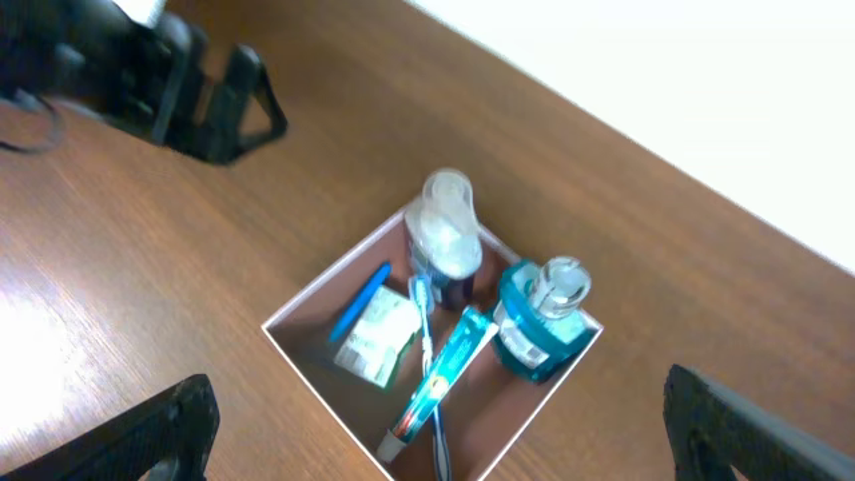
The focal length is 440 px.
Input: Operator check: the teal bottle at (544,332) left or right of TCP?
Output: Hmm, right.
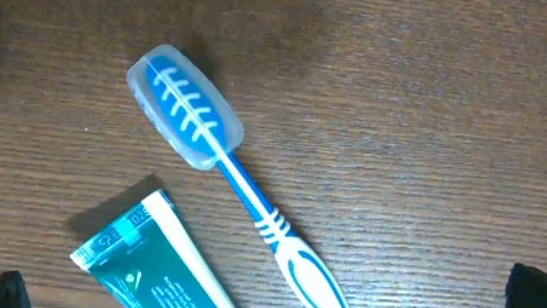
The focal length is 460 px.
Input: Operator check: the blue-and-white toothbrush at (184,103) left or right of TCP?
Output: Hmm, left.
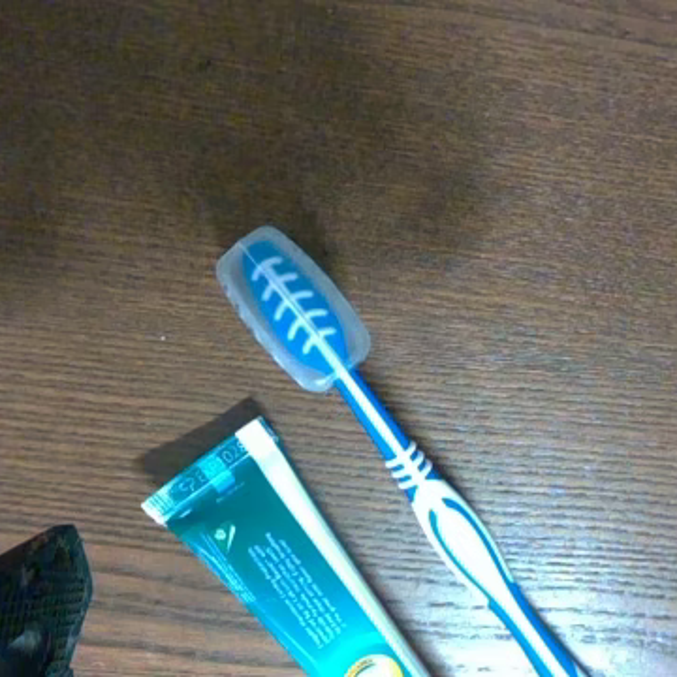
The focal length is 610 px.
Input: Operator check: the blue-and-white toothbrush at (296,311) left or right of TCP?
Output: Hmm, left.
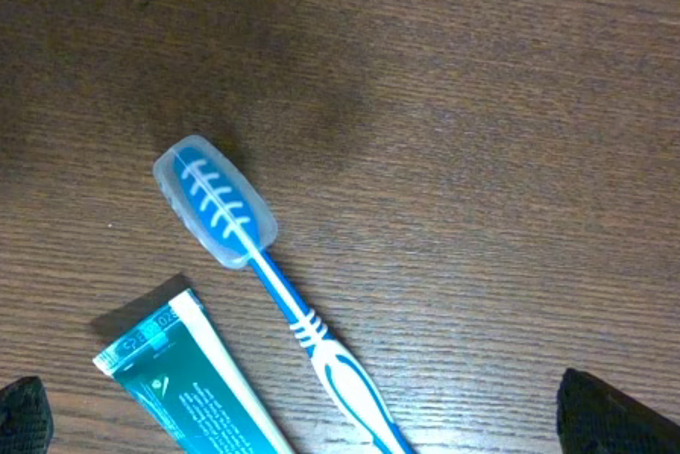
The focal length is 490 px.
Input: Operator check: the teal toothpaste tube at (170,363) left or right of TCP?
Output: Hmm, left.
